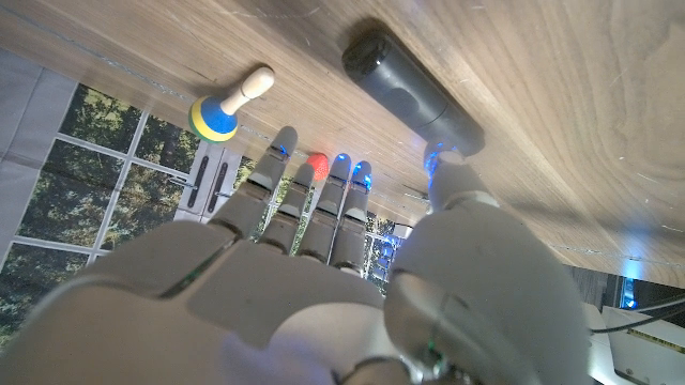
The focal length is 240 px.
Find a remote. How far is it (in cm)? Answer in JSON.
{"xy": [412, 88], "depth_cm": 15.9}
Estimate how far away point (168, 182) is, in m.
0.575
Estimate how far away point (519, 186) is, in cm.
28.3
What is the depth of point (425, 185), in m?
0.394
